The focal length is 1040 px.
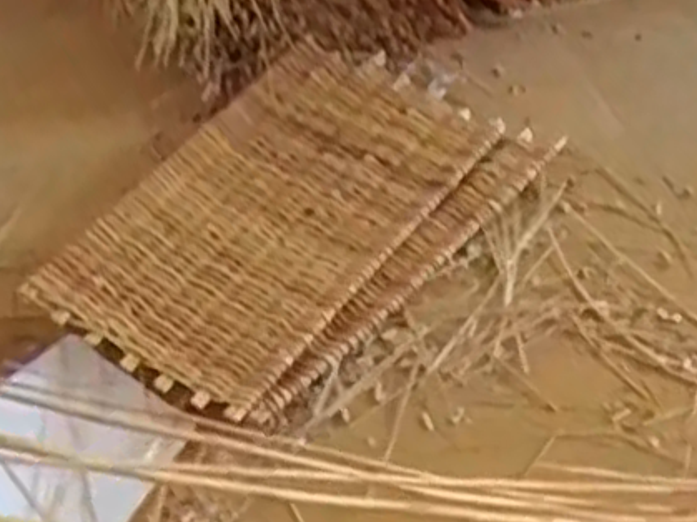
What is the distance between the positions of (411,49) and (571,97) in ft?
0.728

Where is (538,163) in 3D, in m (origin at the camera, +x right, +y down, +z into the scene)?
(0.229, -0.118, 1.268)

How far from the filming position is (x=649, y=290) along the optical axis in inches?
46.26

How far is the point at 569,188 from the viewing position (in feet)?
4.094

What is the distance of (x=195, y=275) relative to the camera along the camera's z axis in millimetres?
1216

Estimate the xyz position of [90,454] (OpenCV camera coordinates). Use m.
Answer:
(-0.272, 0.205, 1.098)

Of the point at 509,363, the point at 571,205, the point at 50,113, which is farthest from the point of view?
the point at 50,113

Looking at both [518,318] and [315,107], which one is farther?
[315,107]

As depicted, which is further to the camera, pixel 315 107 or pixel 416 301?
pixel 315 107

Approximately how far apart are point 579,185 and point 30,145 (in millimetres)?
762

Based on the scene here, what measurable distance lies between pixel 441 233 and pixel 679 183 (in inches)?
12.05

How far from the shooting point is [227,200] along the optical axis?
4.075ft

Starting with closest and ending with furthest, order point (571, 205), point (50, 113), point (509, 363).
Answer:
point (509, 363)
point (571, 205)
point (50, 113)

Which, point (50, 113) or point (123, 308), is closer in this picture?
point (123, 308)

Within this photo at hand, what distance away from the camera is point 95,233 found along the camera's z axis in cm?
121.1

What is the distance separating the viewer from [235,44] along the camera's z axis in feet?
4.424

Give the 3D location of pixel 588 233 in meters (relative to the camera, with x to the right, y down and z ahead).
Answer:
(0.277, -0.032, 1.220)

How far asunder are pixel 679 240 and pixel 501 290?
0.220 metres

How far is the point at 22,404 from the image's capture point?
3.577 feet

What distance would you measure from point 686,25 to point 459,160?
1.392 ft

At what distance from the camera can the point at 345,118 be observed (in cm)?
130.0

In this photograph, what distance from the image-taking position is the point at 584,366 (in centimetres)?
110.1

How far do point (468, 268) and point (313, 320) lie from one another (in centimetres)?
19.4
